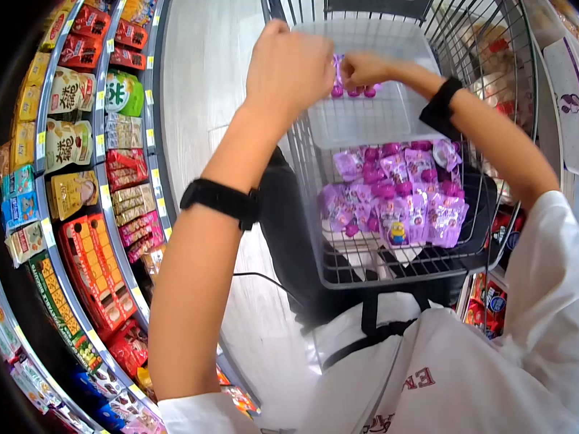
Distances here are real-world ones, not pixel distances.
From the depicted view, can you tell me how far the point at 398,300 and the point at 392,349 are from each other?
14.0 centimetres

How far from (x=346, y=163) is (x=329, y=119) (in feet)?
0.407

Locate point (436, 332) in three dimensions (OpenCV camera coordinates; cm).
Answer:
(18.5, 14.9, 21.1)

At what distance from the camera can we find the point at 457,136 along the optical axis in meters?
0.246

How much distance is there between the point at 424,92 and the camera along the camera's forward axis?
0.810 feet

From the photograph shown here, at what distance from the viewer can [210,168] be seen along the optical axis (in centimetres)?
17.8

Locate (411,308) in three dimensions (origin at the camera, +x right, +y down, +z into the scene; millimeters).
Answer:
(260, 197, 400)

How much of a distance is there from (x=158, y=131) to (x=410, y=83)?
1162mm

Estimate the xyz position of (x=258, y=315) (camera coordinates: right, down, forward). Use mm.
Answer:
(-203, 597, 1259)

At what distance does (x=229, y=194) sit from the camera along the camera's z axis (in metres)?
0.160

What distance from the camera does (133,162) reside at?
79.3cm

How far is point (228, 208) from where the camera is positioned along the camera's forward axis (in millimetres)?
161

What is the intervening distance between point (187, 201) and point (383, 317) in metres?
0.407

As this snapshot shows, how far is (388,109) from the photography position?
0.501m

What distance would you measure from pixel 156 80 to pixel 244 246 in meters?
1.048

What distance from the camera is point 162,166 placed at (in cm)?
107.8

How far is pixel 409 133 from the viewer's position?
1.632 feet

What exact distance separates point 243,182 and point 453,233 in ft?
1.297

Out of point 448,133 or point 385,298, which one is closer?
point 448,133

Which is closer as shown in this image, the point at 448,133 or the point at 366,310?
the point at 448,133
